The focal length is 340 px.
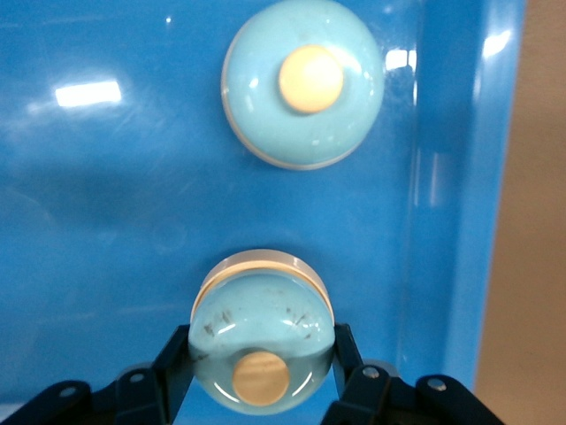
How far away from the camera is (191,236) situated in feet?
0.537

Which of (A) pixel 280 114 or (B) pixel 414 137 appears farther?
(B) pixel 414 137

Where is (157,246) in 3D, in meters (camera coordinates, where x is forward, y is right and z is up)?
(0.164, -0.061, -0.016)

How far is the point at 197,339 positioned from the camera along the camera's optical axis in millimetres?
122

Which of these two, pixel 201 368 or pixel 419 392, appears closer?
pixel 419 392

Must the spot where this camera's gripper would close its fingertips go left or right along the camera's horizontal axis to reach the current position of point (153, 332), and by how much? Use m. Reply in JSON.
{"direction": "left", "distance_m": 0.057}

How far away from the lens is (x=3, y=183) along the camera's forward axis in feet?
0.509

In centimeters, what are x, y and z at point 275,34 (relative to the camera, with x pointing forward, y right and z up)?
(11.0, -0.3, 5.8)

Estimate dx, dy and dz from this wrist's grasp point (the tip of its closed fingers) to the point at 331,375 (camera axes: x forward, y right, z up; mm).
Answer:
(20, 36, -28)

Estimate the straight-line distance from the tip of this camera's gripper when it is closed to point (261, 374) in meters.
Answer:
0.049

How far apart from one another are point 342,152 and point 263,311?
0.208 ft

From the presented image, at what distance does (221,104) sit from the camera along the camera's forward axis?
149 mm

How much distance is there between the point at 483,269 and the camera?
13.7 centimetres

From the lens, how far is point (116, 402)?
4.00 inches

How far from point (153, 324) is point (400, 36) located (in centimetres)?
17.8

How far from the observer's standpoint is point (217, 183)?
15.8cm

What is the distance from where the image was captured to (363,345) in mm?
180

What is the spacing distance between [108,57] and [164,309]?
0.119 meters

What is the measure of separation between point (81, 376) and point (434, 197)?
0.201 metres

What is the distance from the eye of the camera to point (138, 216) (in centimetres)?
16.1

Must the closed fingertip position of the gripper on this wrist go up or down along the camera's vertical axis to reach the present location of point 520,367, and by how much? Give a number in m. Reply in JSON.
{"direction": "down", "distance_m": 0.025}

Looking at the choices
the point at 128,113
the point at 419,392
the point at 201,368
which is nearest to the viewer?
the point at 419,392

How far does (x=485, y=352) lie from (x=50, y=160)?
0.239 meters

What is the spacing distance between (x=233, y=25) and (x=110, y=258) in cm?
12.1

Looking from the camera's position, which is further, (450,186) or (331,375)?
(331,375)

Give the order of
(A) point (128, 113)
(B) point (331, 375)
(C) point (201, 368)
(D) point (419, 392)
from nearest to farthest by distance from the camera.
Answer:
(D) point (419, 392)
(C) point (201, 368)
(A) point (128, 113)
(B) point (331, 375)

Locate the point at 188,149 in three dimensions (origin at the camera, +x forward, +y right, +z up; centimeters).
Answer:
(15.3, -4.3, 2.9)
